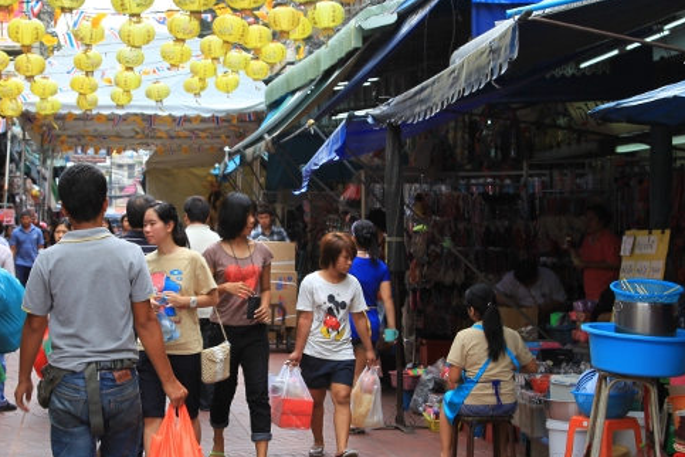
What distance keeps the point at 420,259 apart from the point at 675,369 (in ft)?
20.8

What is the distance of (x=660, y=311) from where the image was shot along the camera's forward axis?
667cm

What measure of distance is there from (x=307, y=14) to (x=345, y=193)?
3.44 m

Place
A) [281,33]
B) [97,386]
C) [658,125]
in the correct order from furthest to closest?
[281,33]
[658,125]
[97,386]

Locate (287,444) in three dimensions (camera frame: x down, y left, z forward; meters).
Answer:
(1.84, 0.47, 9.52)

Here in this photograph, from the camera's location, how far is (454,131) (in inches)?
550

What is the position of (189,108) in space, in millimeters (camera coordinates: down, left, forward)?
(-2328, 2979, 21779)

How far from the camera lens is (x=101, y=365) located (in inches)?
199

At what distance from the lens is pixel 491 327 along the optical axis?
7.97m

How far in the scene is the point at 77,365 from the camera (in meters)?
5.06

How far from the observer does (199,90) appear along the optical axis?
18674 millimetres

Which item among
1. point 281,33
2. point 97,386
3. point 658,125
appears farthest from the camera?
point 281,33

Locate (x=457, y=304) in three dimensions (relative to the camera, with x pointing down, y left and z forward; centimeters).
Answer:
(86, -129, 1283)

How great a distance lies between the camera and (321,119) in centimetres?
1723

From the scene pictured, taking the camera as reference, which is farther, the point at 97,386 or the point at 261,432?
the point at 261,432

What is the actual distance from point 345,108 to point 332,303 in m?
9.28

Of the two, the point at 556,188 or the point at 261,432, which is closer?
the point at 261,432

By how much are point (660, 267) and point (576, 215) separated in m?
3.25

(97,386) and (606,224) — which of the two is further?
(606,224)

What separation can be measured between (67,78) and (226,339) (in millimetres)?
13388

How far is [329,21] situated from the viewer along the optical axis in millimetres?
13998

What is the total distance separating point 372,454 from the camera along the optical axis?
906 centimetres

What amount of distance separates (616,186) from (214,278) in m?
5.56
